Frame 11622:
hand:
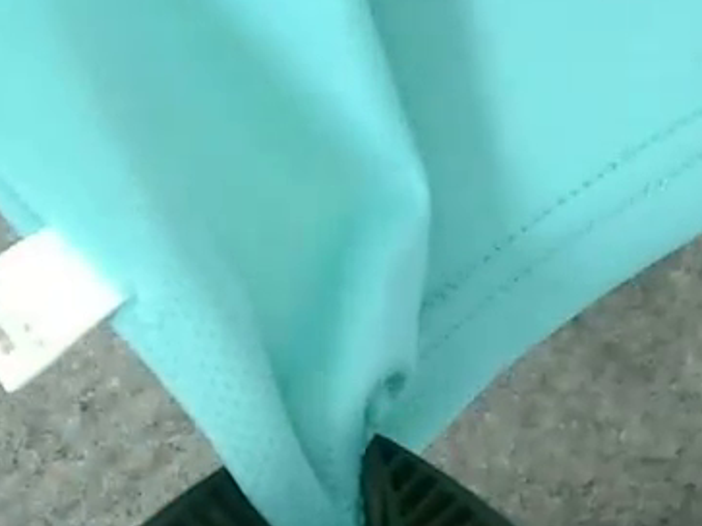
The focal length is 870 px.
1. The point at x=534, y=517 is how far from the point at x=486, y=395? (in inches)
Approximately 1.4 inches.
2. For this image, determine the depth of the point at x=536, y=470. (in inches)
It's 7.6 inches away.
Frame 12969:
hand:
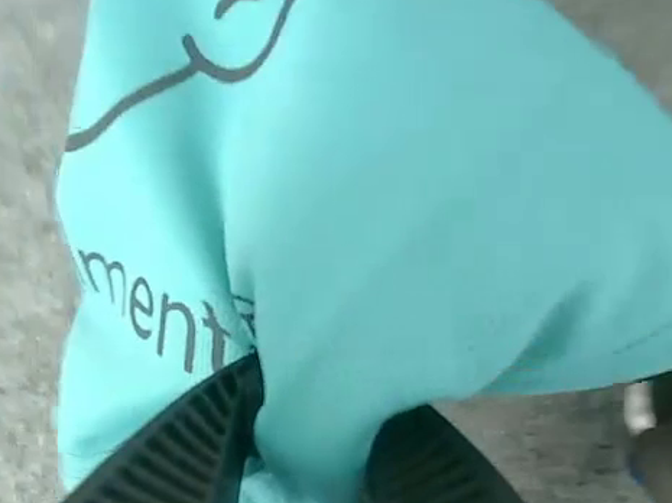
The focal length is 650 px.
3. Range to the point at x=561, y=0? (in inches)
That's 8.1 inches.
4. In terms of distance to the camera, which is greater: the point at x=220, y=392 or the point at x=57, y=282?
The point at x=57, y=282, I'd say.
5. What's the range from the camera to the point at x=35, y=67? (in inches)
Around 8.6 inches.
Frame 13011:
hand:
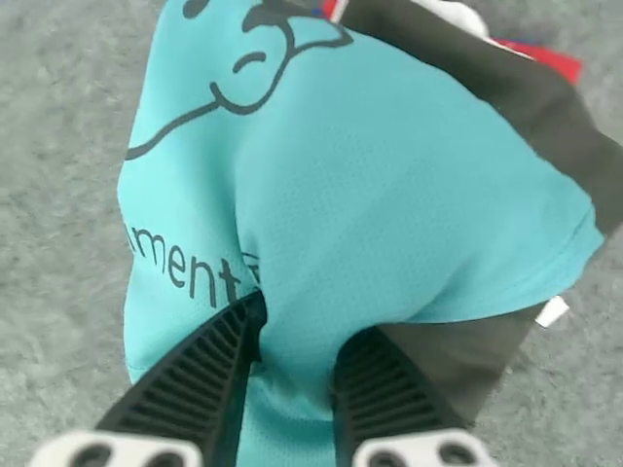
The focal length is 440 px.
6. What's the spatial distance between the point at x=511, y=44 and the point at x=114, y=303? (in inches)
My estimate is 11.2 inches.
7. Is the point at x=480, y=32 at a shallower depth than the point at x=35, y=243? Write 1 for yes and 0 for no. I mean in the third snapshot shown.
1
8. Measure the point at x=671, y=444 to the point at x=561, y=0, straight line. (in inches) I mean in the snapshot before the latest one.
They're about 5.3 inches apart.
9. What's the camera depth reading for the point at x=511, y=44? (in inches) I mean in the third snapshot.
The camera is 10.3 inches from the point at x=511, y=44.
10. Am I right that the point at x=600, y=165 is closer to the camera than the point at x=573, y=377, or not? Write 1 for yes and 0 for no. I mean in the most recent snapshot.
1
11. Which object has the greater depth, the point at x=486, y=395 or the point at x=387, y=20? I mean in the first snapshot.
Probably the point at x=486, y=395.
